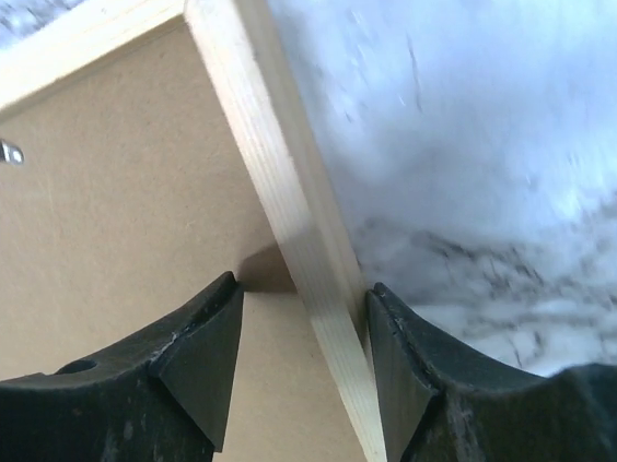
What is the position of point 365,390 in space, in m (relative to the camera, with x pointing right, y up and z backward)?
(0.022, -0.062, -0.165)

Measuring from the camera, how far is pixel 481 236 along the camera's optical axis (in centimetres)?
12.8

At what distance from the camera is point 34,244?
8.01 inches

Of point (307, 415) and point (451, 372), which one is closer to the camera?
point (451, 372)

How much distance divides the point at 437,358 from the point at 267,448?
0.155m

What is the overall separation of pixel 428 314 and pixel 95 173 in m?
0.138

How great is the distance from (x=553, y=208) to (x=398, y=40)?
0.063 metres

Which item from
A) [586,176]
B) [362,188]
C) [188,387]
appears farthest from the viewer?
[362,188]

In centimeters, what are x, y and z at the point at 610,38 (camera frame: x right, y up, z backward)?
(7.1, 4.5, -9.9)

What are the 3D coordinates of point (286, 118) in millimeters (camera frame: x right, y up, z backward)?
(-7, 35, -135)

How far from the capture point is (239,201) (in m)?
0.155

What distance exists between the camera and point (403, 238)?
5.40 inches

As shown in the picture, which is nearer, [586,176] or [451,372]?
[451,372]

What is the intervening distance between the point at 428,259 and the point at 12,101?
6.51 inches

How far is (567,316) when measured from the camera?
0.129 m

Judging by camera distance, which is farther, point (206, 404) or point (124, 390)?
point (206, 404)

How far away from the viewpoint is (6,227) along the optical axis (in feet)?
0.677

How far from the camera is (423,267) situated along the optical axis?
0.455 ft

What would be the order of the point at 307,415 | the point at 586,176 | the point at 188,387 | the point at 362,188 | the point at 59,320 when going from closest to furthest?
the point at 188,387 < the point at 586,176 < the point at 362,188 < the point at 307,415 < the point at 59,320

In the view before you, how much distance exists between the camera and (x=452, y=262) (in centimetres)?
13.5

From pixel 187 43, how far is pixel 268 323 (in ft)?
0.347

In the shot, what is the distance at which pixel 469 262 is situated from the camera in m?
0.133

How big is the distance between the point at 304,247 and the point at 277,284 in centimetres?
2.3
